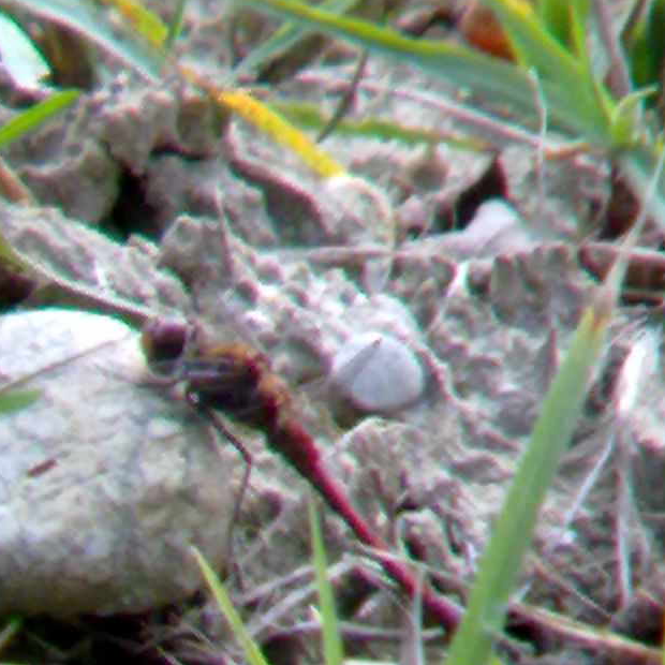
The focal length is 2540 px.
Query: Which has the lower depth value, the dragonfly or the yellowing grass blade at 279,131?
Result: The dragonfly.
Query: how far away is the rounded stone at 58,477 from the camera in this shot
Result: 22.1 centimeters.
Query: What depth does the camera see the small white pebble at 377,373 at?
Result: 25.0 centimeters.
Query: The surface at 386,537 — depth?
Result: 23.8 centimeters.
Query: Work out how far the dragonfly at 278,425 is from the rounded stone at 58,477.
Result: 2.1 centimeters.
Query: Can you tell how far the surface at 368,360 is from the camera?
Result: 25.0 centimeters.
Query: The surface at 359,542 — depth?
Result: 23.5 centimeters.
